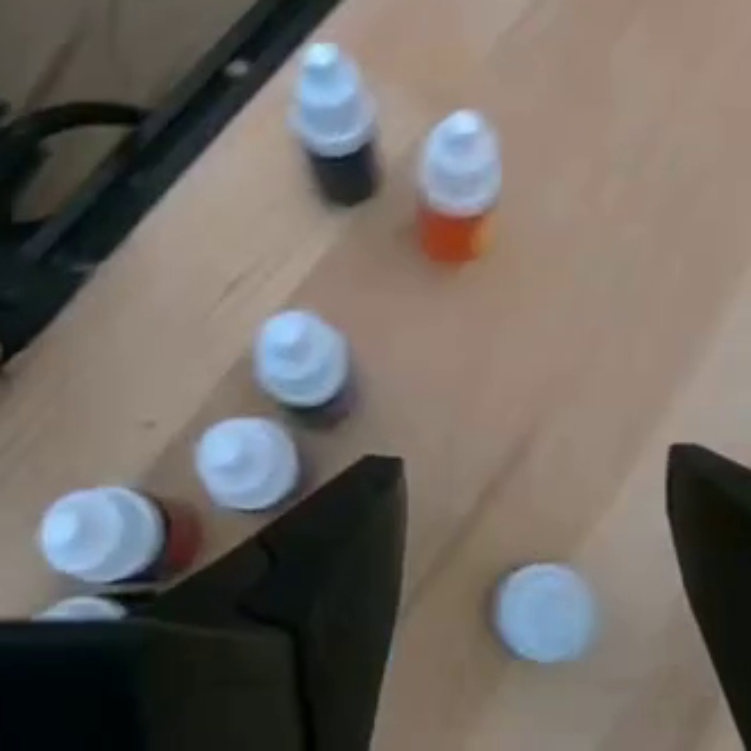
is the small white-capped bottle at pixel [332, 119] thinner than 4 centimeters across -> Yes.
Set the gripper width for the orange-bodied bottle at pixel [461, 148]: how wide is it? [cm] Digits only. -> 1.8
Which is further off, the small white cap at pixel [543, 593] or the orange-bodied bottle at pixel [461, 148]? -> orange-bodied bottle
